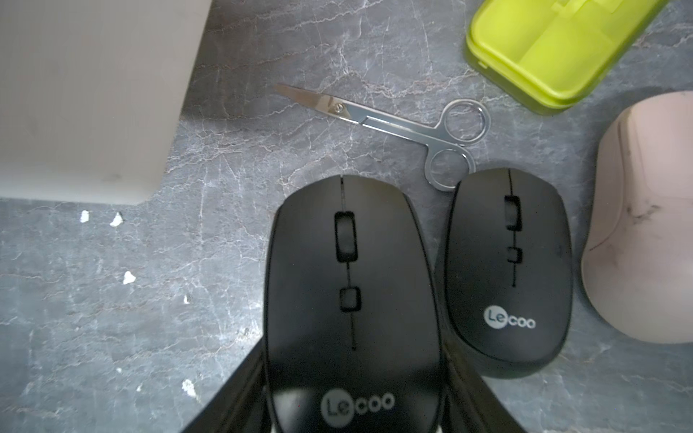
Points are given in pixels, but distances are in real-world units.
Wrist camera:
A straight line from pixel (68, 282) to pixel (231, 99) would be 17.6 centimeters long.
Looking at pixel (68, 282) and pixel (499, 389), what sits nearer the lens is pixel (499, 389).
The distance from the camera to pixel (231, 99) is 17.1 centimeters.
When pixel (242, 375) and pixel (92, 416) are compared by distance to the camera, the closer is pixel (242, 375).
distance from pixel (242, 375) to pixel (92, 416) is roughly 19.7 centimeters
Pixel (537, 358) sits 10.4 centimeters from the camera.
